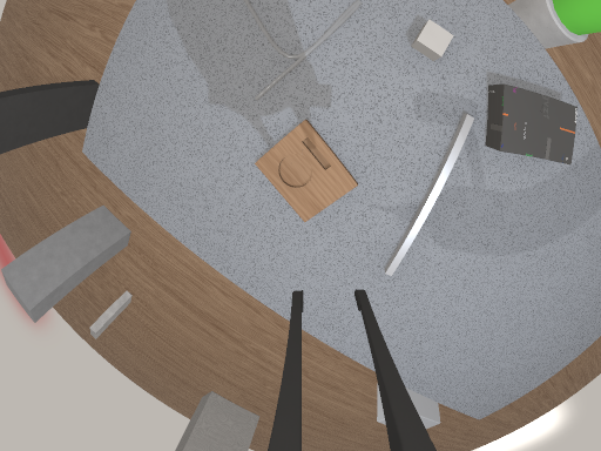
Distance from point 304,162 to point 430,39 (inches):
8
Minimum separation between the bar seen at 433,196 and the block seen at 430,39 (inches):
3
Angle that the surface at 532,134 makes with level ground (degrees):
0
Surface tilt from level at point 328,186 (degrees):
0
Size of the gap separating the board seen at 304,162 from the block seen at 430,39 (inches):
6
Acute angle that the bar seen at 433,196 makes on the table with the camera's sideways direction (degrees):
71
